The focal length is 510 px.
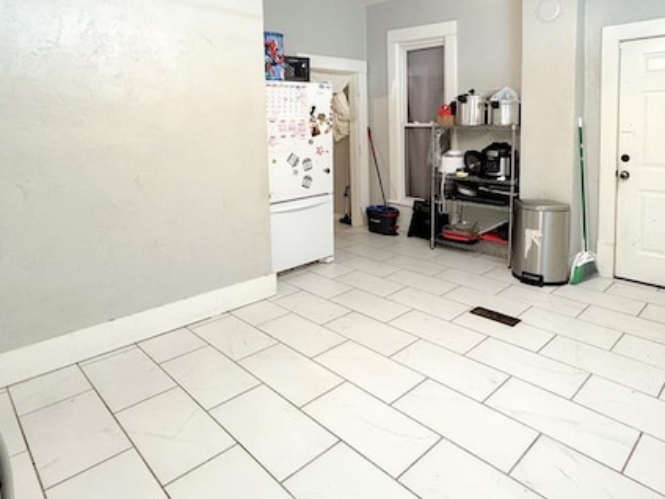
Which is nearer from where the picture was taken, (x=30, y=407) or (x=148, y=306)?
(x=30, y=407)

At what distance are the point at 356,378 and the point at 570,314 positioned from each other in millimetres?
1631

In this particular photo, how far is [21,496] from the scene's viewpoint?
195cm

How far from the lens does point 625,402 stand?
2.21 meters

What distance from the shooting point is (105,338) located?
10.3 feet

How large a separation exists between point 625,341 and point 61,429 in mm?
2945

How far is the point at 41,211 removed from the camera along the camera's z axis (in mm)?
2864

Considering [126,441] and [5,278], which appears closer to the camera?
[126,441]

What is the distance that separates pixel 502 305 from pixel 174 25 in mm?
2798

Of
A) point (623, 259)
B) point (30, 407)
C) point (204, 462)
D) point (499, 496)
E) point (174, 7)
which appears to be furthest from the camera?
point (623, 259)

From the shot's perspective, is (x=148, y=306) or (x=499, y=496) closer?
(x=499, y=496)

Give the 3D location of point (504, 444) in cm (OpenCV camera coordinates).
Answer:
(70, 80, 200)

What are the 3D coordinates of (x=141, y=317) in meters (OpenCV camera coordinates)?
(-1.15, 0.42, 3.29)

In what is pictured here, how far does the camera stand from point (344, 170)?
262 inches

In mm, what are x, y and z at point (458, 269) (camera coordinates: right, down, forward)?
(1148, 178, 4469)

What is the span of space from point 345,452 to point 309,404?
0.41m

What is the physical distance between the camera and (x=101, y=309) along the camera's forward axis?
3125 mm

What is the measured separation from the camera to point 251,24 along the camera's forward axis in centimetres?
357

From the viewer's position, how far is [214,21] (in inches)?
133

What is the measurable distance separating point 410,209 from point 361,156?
2.98 ft

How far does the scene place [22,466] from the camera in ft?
6.97

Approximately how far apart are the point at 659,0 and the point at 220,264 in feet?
11.9

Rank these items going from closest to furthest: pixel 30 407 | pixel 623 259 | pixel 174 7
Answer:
pixel 30 407, pixel 174 7, pixel 623 259
